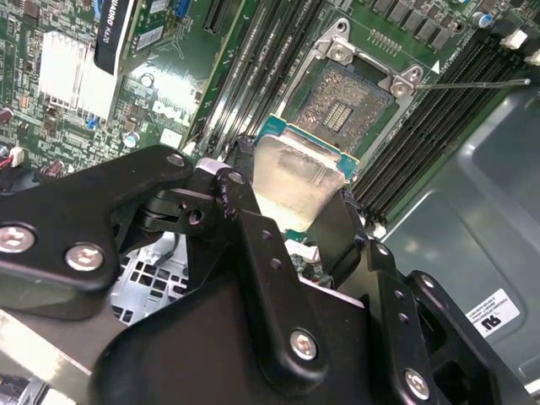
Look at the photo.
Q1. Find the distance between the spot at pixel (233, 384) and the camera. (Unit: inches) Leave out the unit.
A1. 2.2

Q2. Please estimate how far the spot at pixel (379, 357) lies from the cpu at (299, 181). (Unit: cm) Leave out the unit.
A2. 8.5

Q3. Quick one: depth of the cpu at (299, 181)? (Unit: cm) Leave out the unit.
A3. 14.6

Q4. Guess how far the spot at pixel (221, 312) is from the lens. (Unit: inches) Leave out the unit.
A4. 2.7

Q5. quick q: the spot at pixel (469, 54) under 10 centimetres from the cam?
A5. no

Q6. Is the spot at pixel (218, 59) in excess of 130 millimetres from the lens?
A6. yes

